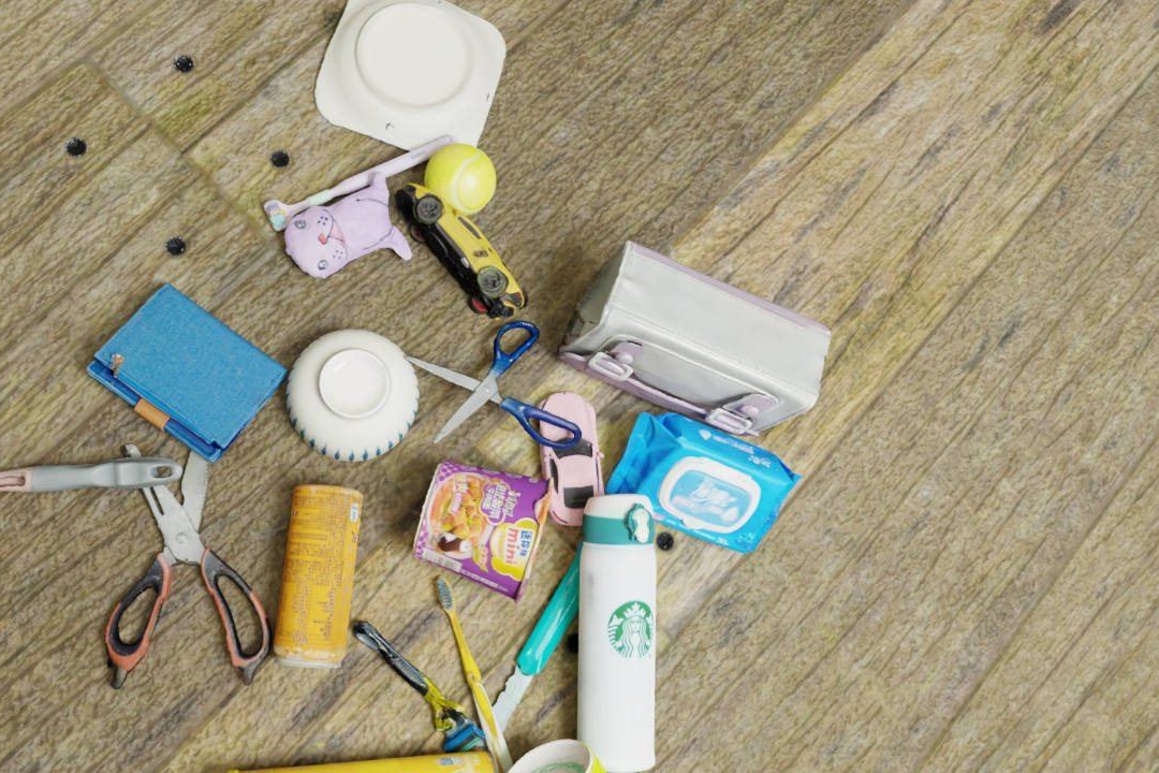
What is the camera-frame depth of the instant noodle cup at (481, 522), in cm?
82.9
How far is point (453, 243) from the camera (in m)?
0.87
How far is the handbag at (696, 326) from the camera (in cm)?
86.7
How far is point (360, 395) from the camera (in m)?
0.81
